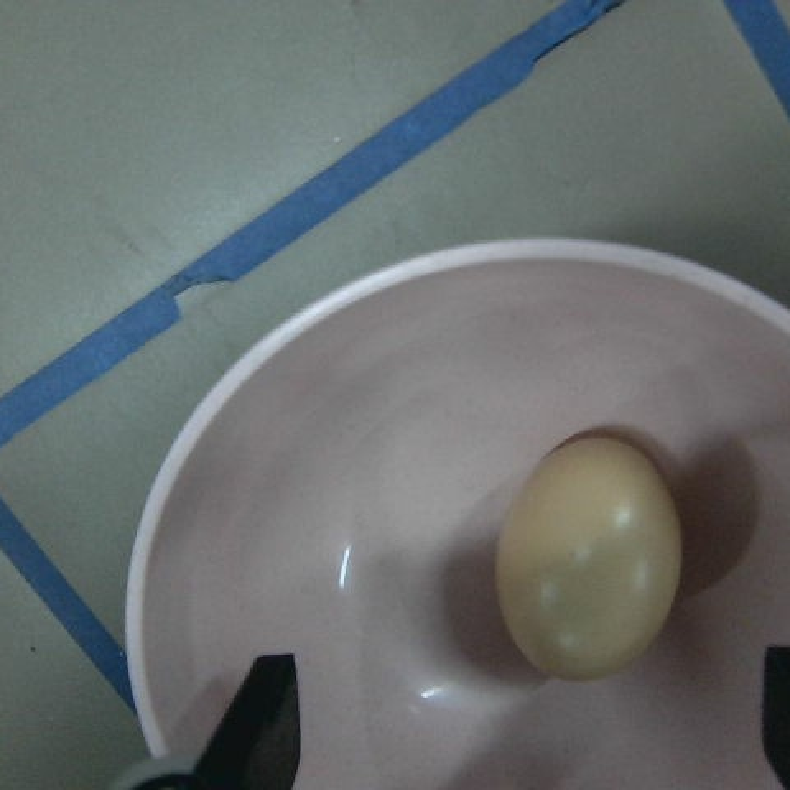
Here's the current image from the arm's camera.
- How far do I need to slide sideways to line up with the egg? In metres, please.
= right by 0.014
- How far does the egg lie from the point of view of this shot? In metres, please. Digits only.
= 0.170
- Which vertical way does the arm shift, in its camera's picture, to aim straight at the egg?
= up
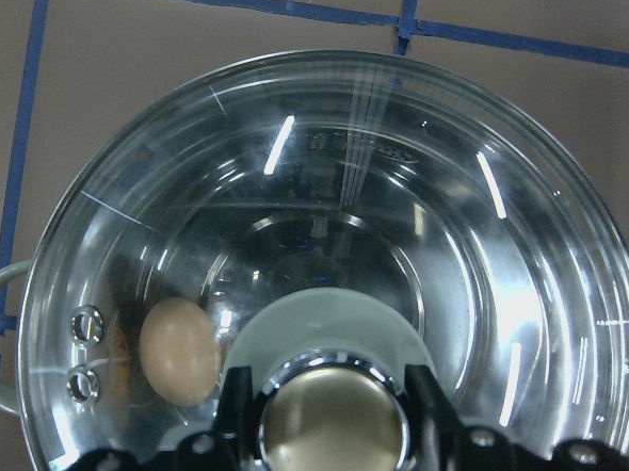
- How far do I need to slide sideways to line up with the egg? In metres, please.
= left by 0.065
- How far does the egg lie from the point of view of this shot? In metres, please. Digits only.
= 0.236
